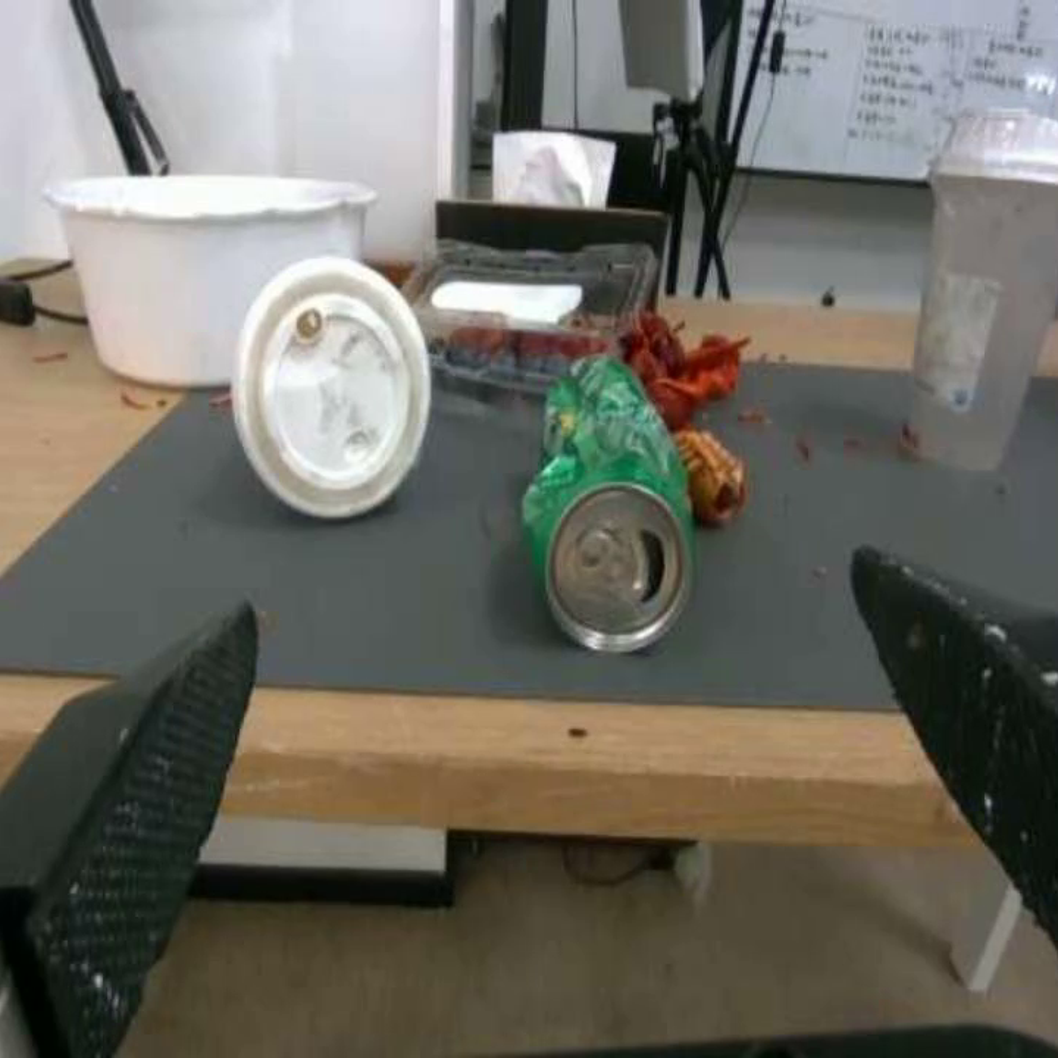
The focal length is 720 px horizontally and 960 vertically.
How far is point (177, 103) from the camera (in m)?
0.773
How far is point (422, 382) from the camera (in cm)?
34.2
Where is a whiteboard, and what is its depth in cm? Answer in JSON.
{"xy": [875, 78], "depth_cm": 231.5}
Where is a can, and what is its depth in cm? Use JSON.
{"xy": [606, 509], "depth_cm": 25.7}
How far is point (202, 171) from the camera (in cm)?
79.4
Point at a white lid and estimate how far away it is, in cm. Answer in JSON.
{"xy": [331, 387], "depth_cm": 32.5}
